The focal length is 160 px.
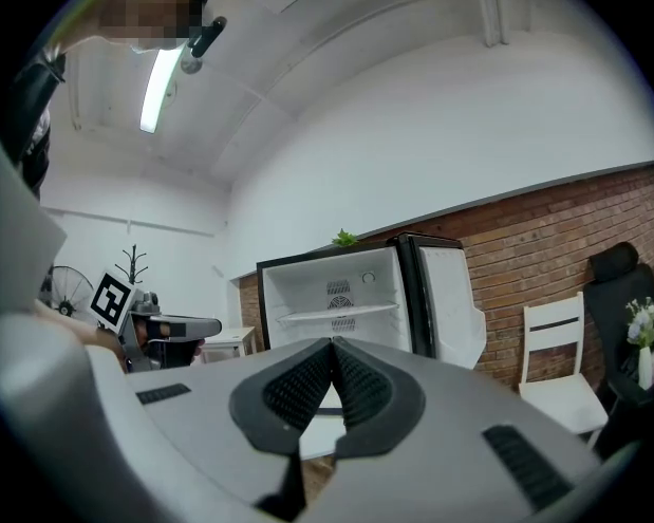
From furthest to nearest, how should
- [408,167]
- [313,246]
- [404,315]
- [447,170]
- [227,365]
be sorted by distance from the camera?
[313,246] → [408,167] → [447,170] → [404,315] → [227,365]

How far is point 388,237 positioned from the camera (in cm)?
93.2

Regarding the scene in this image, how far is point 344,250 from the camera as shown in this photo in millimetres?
418

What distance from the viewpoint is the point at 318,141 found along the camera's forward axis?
4.111 ft

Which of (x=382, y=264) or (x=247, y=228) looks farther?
(x=247, y=228)

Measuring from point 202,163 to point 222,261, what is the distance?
65.73 inches

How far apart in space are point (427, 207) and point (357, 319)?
0.668 meters

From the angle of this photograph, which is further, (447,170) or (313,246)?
(313,246)

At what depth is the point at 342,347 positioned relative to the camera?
91 millimetres

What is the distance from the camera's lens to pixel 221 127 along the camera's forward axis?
58.63 inches

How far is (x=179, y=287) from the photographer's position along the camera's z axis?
5.551 ft

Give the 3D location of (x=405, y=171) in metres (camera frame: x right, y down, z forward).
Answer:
(0.457, -0.526, 0.808)

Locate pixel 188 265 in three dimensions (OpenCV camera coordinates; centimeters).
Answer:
(-197.3, 6.2, 186.5)

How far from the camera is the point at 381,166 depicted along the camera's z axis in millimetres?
896

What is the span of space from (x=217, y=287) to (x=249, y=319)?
0.721 meters

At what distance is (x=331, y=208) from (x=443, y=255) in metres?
0.842

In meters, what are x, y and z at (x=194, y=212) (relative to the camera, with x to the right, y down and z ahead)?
(-2.091, -0.768, 2.052)

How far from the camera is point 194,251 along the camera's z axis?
6.480ft

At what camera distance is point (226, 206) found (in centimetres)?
251.0

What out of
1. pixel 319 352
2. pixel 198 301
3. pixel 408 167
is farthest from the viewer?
pixel 198 301

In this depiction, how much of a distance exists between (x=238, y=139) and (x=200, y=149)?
665 millimetres

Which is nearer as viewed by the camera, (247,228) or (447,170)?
(447,170)

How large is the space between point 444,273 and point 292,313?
0.527 m
